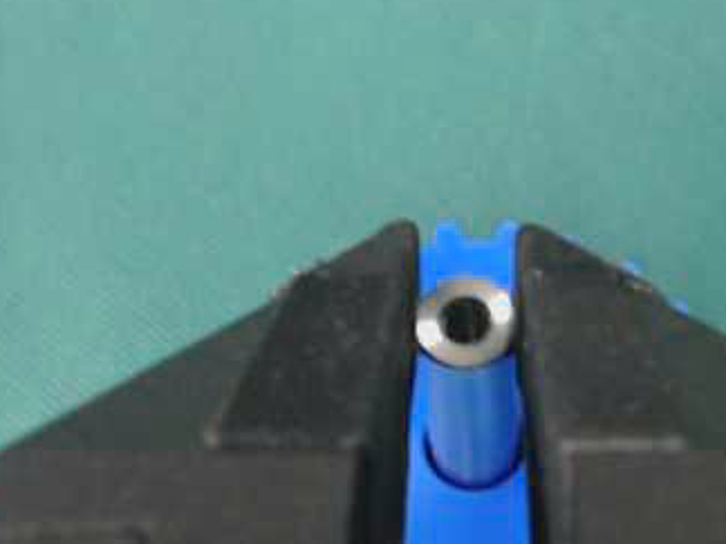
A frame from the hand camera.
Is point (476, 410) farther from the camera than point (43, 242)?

No.

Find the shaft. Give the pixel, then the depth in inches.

(469, 390), 6.0 inches

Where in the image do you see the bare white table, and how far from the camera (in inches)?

Not found.

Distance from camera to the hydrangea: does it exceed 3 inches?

Not in frame.

